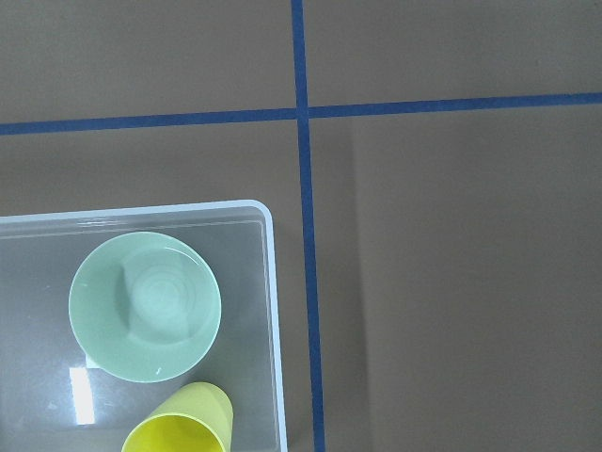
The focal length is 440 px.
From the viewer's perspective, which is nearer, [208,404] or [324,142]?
[208,404]

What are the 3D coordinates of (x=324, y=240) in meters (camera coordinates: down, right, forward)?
(0.011, 0.021, 0.383)

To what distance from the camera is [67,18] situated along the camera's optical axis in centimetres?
37.7

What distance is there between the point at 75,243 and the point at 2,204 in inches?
2.94

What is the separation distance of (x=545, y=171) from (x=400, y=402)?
239 mm

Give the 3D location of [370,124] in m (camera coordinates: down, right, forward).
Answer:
(-0.090, 0.060, 0.379)

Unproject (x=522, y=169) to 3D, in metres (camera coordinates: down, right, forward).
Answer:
(-0.051, 0.192, 0.380)

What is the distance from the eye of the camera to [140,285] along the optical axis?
1.261 ft

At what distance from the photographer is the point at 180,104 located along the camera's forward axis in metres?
0.38

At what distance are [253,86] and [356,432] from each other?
318mm

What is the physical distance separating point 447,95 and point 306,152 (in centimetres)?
13.1

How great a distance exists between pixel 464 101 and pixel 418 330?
20.4 cm

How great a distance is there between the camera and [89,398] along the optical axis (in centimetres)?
38.7

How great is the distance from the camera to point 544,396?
38.6 cm

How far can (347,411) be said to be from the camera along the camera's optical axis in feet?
1.28

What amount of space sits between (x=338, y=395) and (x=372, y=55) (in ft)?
0.98

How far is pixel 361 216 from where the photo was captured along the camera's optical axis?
0.38m

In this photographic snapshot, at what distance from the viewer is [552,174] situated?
380 mm

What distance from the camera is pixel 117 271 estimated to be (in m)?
0.38

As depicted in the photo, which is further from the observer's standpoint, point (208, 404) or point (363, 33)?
point (363, 33)
